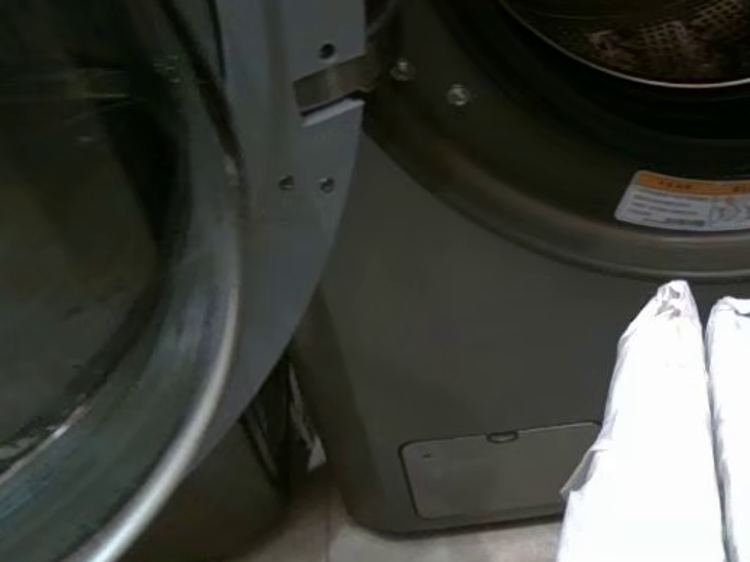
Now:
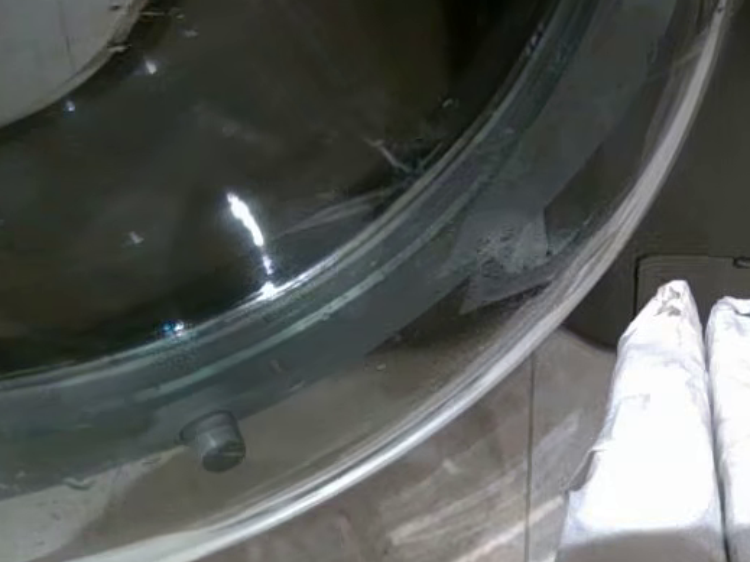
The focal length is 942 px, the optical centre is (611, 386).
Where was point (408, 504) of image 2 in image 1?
out of view
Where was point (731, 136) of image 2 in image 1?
[451, 324]
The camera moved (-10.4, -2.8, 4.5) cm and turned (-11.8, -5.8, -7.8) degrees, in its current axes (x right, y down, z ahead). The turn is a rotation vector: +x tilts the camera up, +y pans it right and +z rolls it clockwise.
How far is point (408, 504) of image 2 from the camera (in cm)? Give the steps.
Same point in image 1: out of view, so can't triangulate
Estimated depth ~ 75.9 cm
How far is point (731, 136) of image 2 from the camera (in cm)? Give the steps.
Same point in image 1: (451, 324)
Lens distortion: small
Without the rotation = (451, 324) rotated by (11.8, 5.8, 7.8) degrees = (567, 110)
Disparity in x = 567 - 731 = -164 px
Pixels from centre = 567 - 611 = -44 px
Depth = (focal length * move right - pixels from centre * move ahead) / disparity = (942 * (-10.4) - (-44) * 4.5) / (-164) = (-9796.8 - (-198)) / (-164) = -9598.8 / (-164) = 58.5 cm
